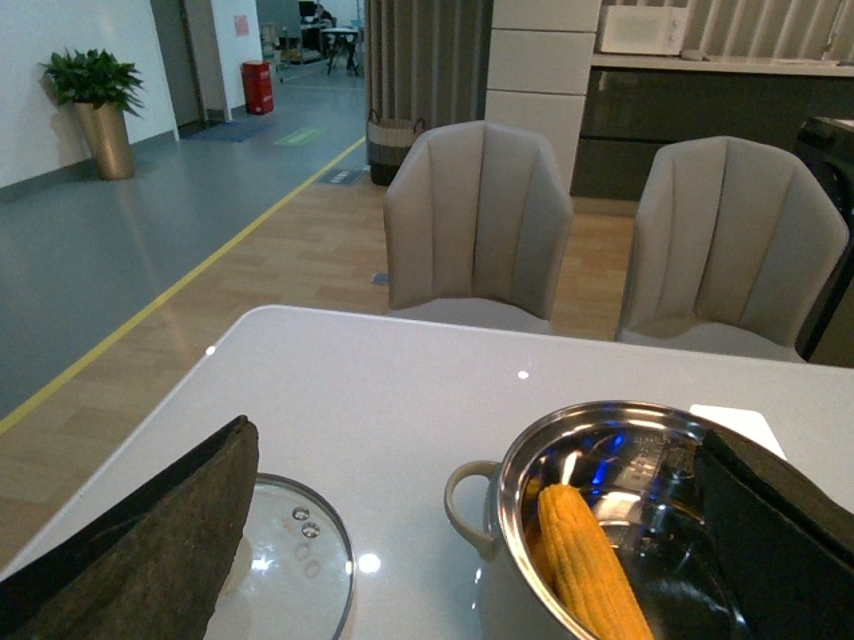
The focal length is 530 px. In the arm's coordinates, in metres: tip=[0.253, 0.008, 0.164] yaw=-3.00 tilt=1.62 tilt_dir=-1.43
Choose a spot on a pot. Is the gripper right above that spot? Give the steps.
Pot: at (654, 540)
Where the gripper would land: below the picture
Error right in the picture ≈ 0.192 m
Error up in the picture ≈ 0.237 m
Picture right, in the arm's axes = (cos(yaw), sin(yaw)) = (cos(-3.00), sin(-3.00)) = (-0.990, -0.141)
Picture up, in the arm's axes = (-sin(yaw), cos(yaw)) = (0.141, -0.990)
Move = error right · picture right + error up · picture up = 0.192 · (-0.990, -0.141) + 0.237 · (0.141, -0.990) = (-0.157, -0.262) m
Goal = tip + move = (0.253, 0.008) + (-0.157, -0.262) = (0.096, -0.254) m
Distance to move = √((-0.157)² + (-0.262)²) = 0.305 m
Lined up (within 0.02 m)? 0.305 ≥ 0.02, so no
